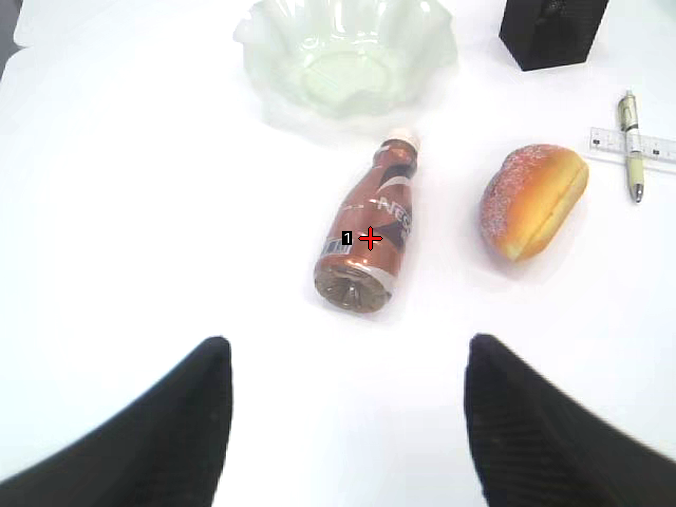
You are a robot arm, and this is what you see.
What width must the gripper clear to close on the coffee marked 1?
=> Probably around 5.4cm.
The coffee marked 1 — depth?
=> It's about 35.2cm away.
